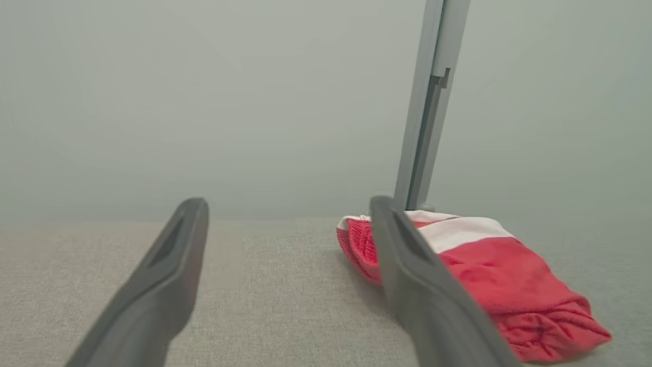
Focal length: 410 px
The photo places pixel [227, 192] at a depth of 72.0 centimeters.
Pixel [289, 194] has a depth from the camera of 74.5 centimeters.
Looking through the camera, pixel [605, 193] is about 87.1 centimeters away.
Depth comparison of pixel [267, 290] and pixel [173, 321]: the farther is pixel [267, 290].
